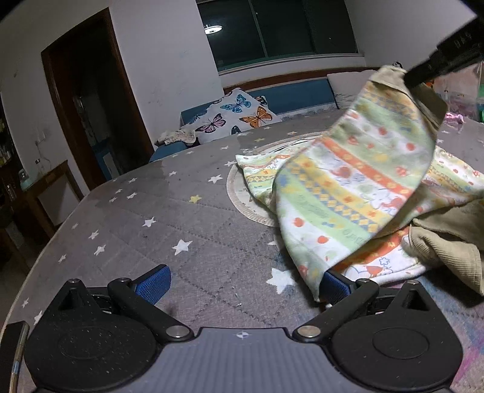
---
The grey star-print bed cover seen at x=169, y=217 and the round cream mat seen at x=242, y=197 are 10.6cm apart.
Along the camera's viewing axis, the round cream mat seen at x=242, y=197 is 30.2cm out.
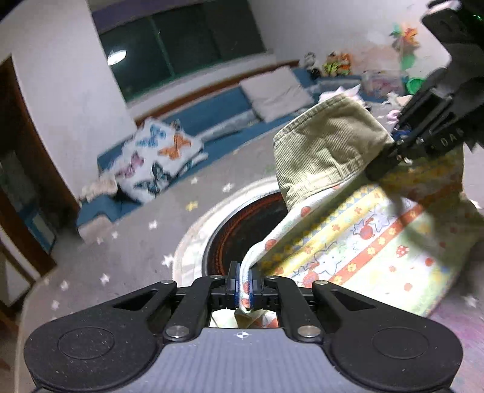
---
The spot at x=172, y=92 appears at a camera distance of 206.1cm.
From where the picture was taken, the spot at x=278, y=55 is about 248.9cm away.
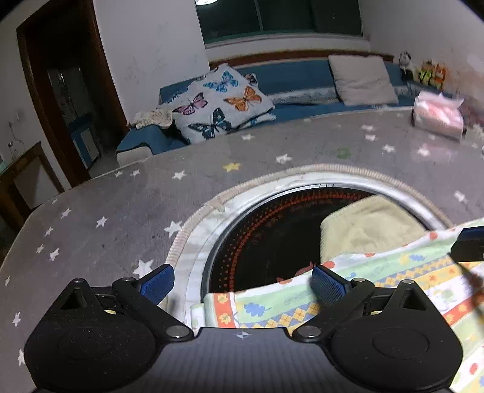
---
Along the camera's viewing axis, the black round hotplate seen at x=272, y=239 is 21.5cm out.
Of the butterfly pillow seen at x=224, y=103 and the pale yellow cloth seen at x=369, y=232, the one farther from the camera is the butterfly pillow.
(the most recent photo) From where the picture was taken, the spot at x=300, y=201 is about 24.7cm away.
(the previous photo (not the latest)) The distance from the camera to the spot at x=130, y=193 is 128.2cm.
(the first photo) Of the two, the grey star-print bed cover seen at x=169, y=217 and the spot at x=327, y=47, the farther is the spot at x=327, y=47.
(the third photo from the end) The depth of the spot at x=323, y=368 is 4.3cm.
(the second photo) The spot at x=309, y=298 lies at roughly 9.0cm from the camera.
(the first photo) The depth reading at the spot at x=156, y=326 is 6.2cm.
